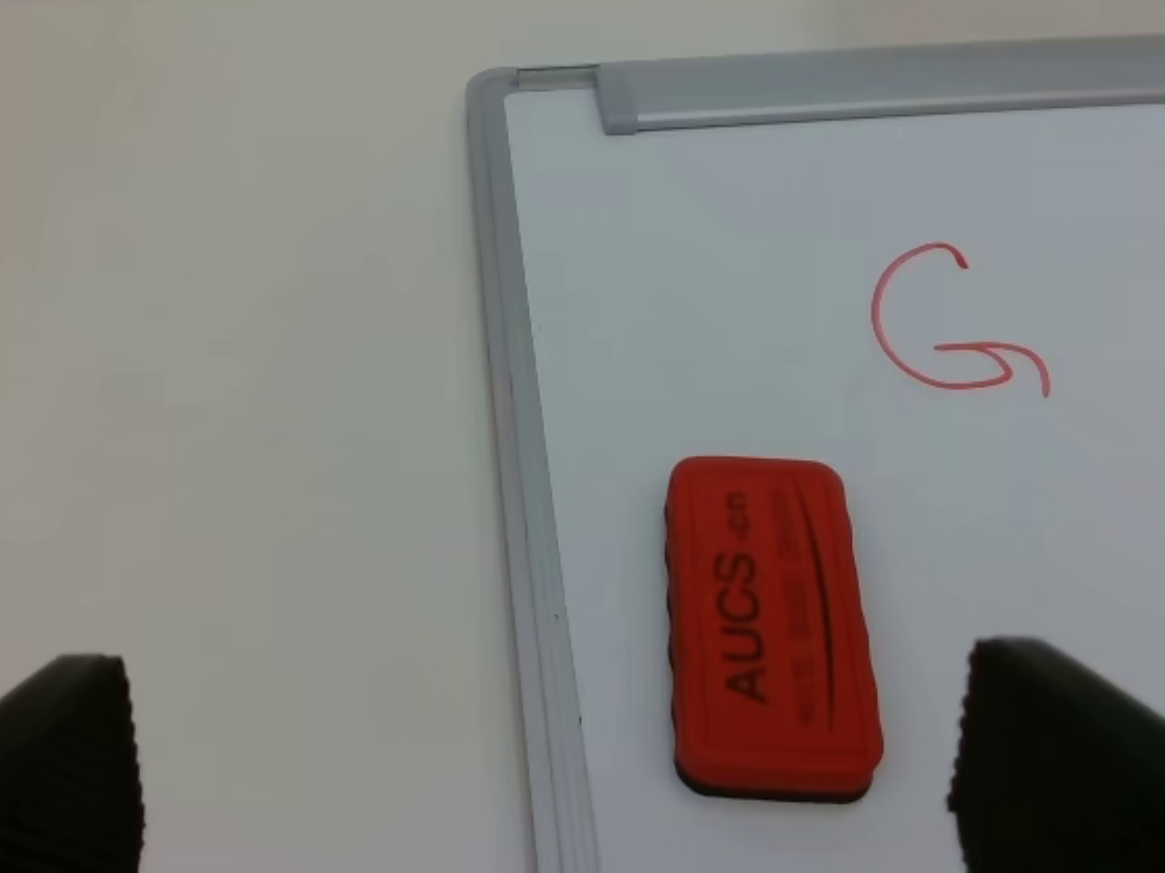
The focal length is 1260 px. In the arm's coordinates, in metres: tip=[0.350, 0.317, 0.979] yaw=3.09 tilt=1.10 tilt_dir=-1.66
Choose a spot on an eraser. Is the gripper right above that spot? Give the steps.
Eraser: at (772, 621)
Going straight down, the gripper lands: below the picture
Gap right in the picture ≈ 0.089 m
Gap up in the picture ≈ 0.129 m
Picture right, in the arm's axes = (cos(yaw), sin(yaw)) = (cos(3.09), sin(3.09)) = (-0.999, 0.052)
Picture up, in the arm's axes = (-sin(yaw), cos(yaw)) = (-0.052, -0.999)
Move = gap right * picture right + gap up * picture up = 0.089 * (-0.999, 0.052) + 0.129 * (-0.052, -0.999) = (-0.096, -0.124) m
Goal = tip + move = (0.350, 0.317) + (-0.096, -0.124) = (0.254, 0.193) m
Length of the move = sqrt((-0.096)^2 + (-0.124)^2) = 0.157 m
Lined up (within 0.02 m)? 0.157 >= 0.02, so no
